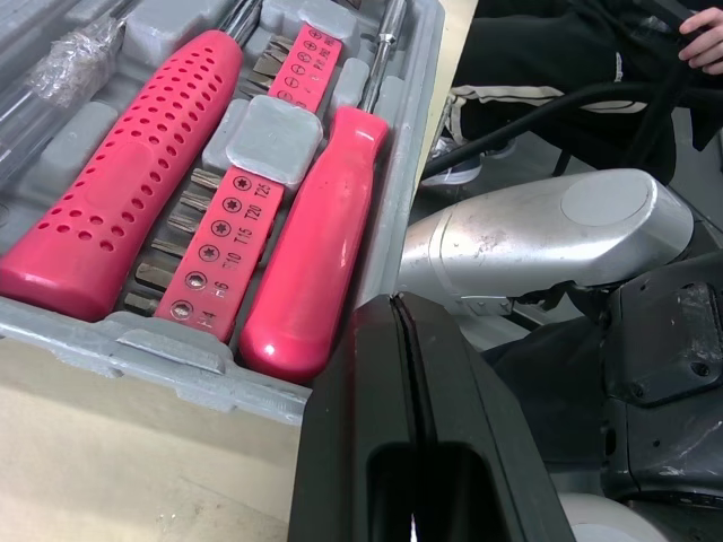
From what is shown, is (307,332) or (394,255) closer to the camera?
(307,332)

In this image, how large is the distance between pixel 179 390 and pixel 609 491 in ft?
0.649

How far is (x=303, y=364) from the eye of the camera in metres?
0.093

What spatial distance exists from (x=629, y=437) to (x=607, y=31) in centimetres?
64.5

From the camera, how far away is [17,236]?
99 mm

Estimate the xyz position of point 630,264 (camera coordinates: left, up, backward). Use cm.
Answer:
(-15.7, 0.5, -25.6)

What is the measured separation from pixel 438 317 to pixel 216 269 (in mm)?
51

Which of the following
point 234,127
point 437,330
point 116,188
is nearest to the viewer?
point 437,330

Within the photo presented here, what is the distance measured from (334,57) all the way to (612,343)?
0.199m

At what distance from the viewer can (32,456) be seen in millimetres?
89

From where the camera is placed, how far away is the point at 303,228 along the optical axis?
0.357 ft

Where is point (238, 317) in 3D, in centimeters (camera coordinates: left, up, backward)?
(2.8, -1.0, -10.3)

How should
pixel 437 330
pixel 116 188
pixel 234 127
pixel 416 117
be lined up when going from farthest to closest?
pixel 416 117
pixel 234 127
pixel 116 188
pixel 437 330

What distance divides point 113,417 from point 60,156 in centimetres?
6.4

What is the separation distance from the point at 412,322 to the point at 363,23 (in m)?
0.151

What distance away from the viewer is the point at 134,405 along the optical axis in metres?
0.097

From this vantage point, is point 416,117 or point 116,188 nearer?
point 116,188

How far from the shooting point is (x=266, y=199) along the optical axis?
114 mm

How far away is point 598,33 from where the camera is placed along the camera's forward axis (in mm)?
632

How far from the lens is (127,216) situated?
100 millimetres

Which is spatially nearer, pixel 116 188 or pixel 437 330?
pixel 437 330

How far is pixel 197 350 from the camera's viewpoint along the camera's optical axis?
8.3cm

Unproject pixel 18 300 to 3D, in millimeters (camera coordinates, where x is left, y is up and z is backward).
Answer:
(65, -5, -84)
